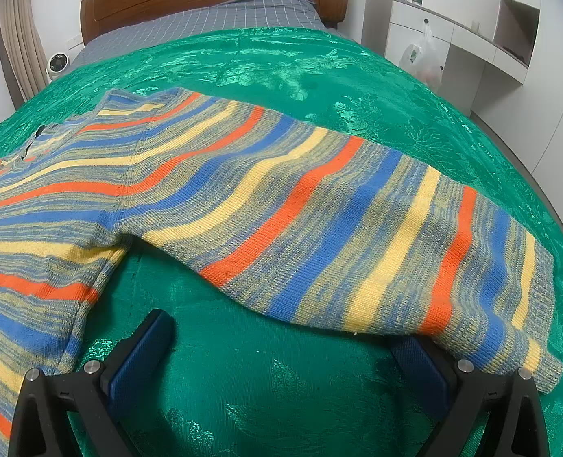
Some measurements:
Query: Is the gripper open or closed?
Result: The gripper is open, with its two fingers spread wide apart.
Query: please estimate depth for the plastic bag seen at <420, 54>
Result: 886 millimeters.
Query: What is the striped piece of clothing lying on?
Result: It is lying on a shiny green patterned bedspread.
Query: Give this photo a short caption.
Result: Striped knit garment on a bed
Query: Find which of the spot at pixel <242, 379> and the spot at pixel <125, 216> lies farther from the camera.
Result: The spot at pixel <125, 216>.
